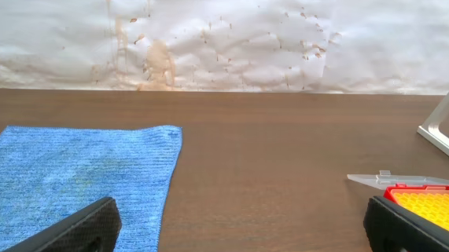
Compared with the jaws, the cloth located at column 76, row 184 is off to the left.
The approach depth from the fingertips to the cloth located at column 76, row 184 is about 0.17 m.
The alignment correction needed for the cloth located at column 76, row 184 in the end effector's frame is 0.22 m left and 0.15 m down.
